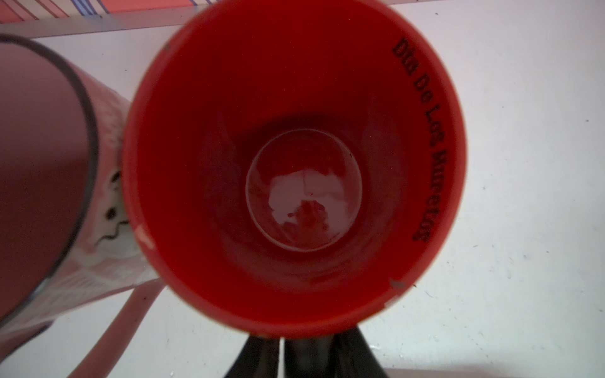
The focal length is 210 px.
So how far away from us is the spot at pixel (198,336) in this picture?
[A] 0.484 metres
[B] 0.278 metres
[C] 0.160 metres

[C] 0.160 metres

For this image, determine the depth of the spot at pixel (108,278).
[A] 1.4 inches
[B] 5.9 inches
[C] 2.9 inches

[C] 2.9 inches

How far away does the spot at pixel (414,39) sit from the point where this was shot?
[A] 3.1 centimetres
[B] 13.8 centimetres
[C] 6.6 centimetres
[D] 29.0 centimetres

[C] 6.6 centimetres

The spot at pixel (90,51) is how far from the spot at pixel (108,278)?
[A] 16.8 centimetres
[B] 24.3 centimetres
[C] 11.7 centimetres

[B] 24.3 centimetres

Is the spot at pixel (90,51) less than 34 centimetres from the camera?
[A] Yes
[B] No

[A] Yes

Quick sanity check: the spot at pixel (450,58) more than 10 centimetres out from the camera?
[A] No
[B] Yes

[B] Yes

